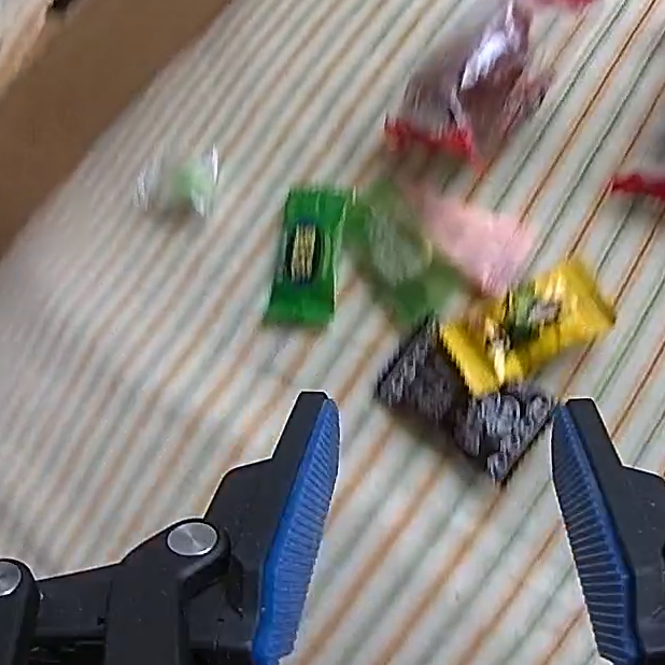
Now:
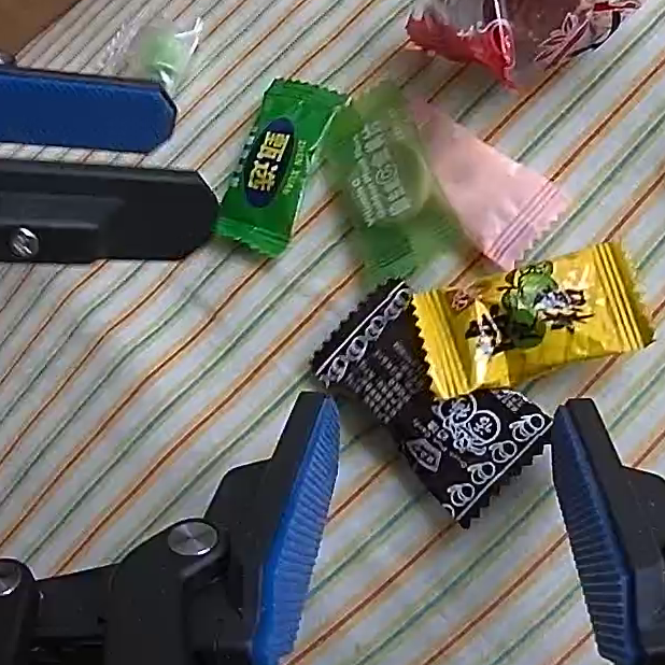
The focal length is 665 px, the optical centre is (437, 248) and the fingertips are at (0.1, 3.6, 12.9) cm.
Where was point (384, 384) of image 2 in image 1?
[432, 394]
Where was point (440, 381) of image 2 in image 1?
[473, 381]
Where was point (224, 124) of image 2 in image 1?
[257, 230]
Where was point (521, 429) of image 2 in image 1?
[534, 412]
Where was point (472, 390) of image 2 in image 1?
[497, 385]
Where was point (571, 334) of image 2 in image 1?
[558, 329]
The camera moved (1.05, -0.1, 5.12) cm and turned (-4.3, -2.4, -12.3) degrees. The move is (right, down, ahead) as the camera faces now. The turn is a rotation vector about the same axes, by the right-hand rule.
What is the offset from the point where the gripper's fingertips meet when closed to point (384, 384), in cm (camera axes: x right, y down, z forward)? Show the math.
In image 1: (432, 394)
Lens distortion: small
With the camera's turn undone = (432, 394) rotated by (4.3, 2.4, 12.3) degrees = (434, 341)
Shift in x = 434 - 384 = 50 px
Pixels from centre = 434 - 437 = -3 px
Depth = (focal length × move right - pixels from centre × move ahead) / shift = (665 × 1.05 - (-3) × 5.12) / 50 = (698.25 - (-15.36)) / 50 = 713.61 / 50 = 14.3 cm
Right of the camera = (x - centre x) × depth / focal length = (384 - 437) × 14.3 / 665 = -1.1 cm
Down from the camera = (y - centre y) × depth / focal length = (384 - 248) × 14.3 / 665 = 2.9 cm
From the fingertips = (right, down, depth) - fingertips = (-1.1, 2.9, 14.3) - (0.1, 3.6, 12.9) = (-1.2, -0.7, 1.4) cm
Between the fingers? no
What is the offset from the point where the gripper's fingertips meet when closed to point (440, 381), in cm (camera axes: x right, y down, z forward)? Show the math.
In image 1: (473, 381)
Lens distortion: small
With the camera's turn undone = (473, 381) rotated by (4.3, 2.4, 12.3) degrees = (477, 338)
Shift in y = 338 - 381 = -43 px
Pixels from centre = 338 - 248 = 90 px
Depth = (focal length × move down - pixels from centre × move ahead) / shift = (665 × (-0.1) - 90 × 5.12) / (-43) = (-66.5 - 460.8) / (-43) = -527.3 / (-43) = 12.3 cm
Right of the camera = (x - centre x) × depth / focal length = (440 - 437) × 12.3 / 665 = 0.1 cm
Down from the camera = (y - centre y) × depth / focal length = (381 - 248) × 12.3 / 665 = 2.5 cm
From the fingertips = (right, down, depth) - fingertips = (0.1, 2.5, 12.3) - (0.1, 3.6, 12.9) = (0.0, -1.1, -0.6) cm
Between the fingers? maybe
